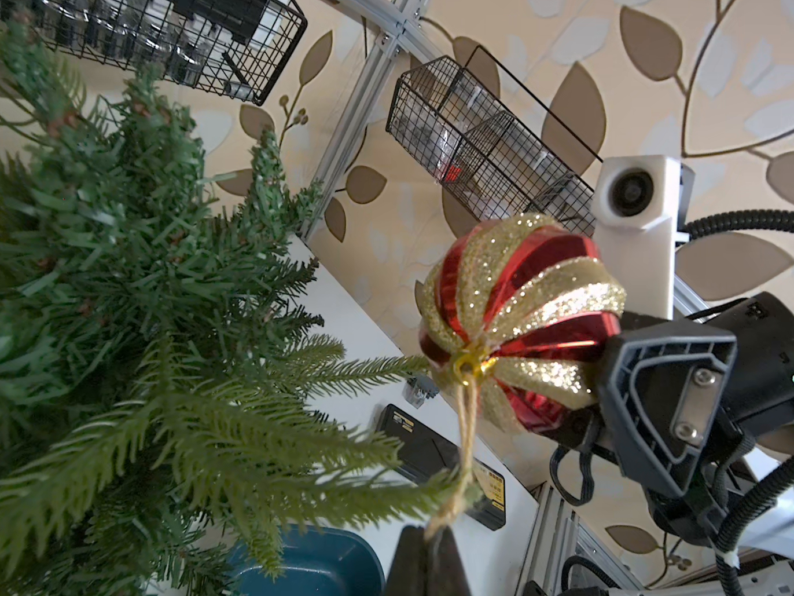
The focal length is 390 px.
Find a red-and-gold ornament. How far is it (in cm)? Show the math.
Location: (519, 299)
Edge pixels: (440, 261), (593, 366)
Size in pixels = √((593 − 440)² + (366 − 261)²) = 186 px
Real size ≈ 6.9 cm
Distance from the camera = focal length × real size ÷ size in pixels = 390 × 6.9 ÷ 186 = 14.5 cm
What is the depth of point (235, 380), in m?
0.149
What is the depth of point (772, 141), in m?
0.499
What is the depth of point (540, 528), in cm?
67.9
